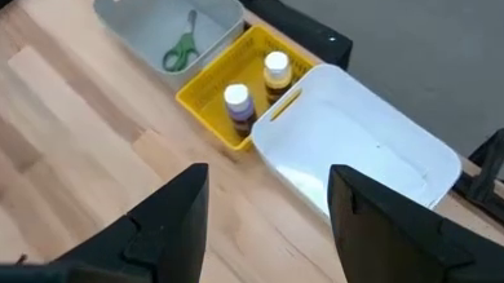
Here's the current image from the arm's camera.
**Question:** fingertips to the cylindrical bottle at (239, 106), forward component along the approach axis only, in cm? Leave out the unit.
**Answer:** 35.0

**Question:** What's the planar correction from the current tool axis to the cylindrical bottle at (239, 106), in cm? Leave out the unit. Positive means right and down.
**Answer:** (-0.1, 10.9)

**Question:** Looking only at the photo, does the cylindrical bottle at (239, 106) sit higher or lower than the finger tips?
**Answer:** higher

